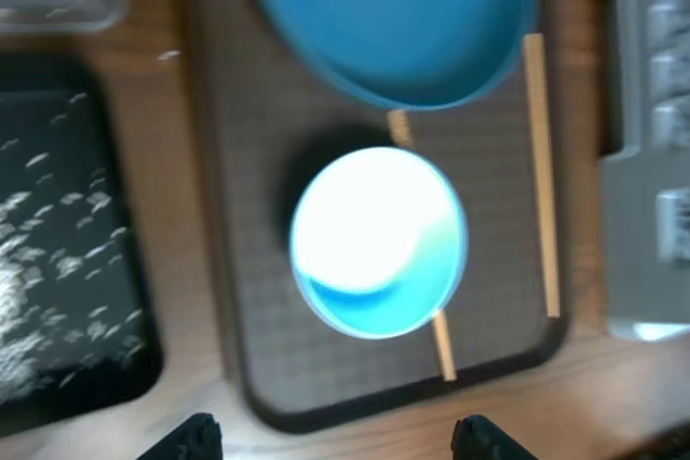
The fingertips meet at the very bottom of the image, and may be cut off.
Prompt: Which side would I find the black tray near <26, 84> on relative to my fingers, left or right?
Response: left

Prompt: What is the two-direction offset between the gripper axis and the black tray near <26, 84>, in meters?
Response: left: 0.172 m, then up: 0.047 m

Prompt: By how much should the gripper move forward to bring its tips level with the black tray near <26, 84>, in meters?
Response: 0.213 m

